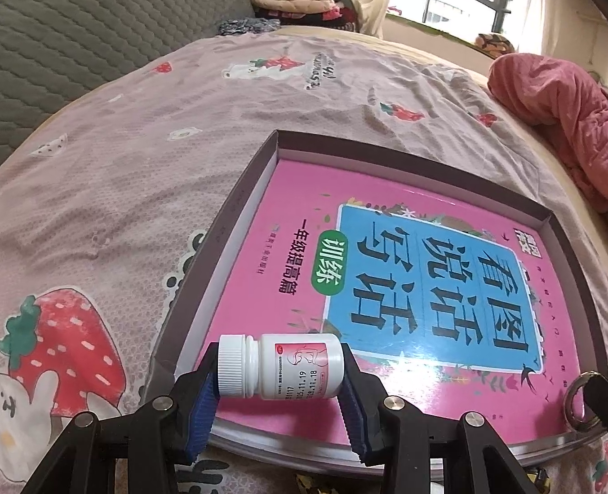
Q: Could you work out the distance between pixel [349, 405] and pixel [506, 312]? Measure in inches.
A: 6.1 in.
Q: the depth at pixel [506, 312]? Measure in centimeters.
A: 15.8 cm.
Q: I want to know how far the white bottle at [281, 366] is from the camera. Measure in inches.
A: 3.6 in.
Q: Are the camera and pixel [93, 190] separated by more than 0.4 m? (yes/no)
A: No.
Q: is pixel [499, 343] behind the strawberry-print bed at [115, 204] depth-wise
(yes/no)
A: No.
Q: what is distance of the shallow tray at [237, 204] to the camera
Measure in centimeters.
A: 17.1 cm.
